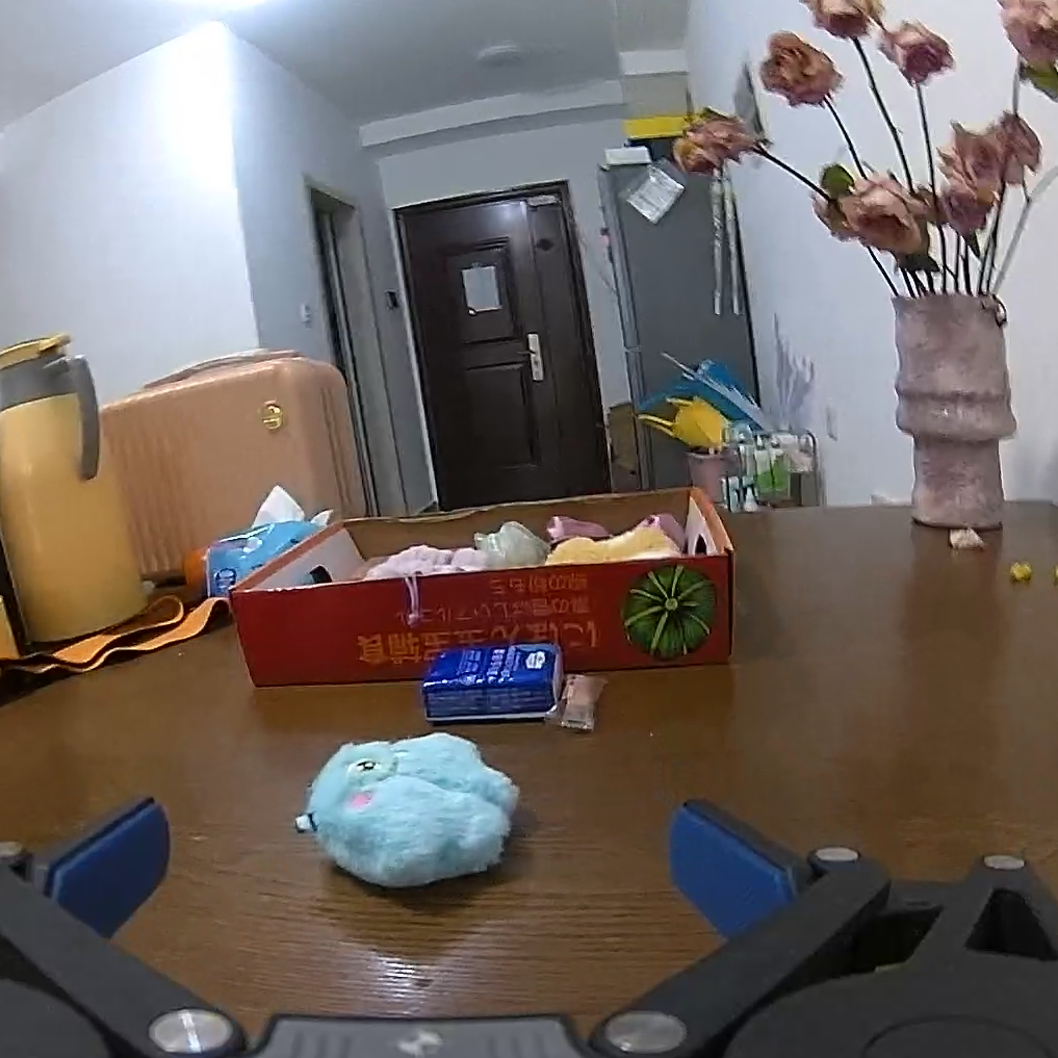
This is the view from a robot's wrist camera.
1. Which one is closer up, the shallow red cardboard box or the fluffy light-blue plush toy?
fluffy light-blue plush toy
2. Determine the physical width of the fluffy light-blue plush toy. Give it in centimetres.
9.4
